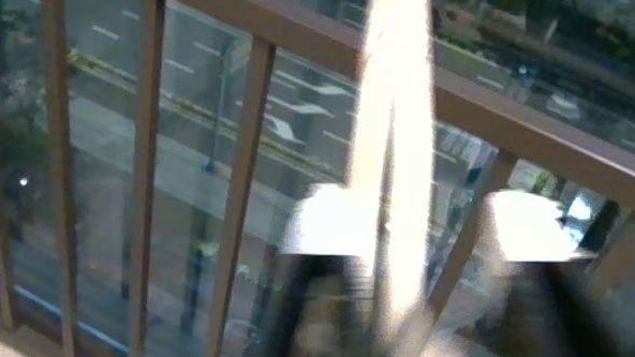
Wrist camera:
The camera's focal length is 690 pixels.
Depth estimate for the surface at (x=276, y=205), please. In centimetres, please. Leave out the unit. 79.6
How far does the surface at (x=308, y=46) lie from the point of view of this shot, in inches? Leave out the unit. 24.7
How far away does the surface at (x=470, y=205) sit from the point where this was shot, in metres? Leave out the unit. 0.654
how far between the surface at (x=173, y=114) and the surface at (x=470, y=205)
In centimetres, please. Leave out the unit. 35.1
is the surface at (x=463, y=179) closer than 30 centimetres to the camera No
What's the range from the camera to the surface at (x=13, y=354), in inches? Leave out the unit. 45.9
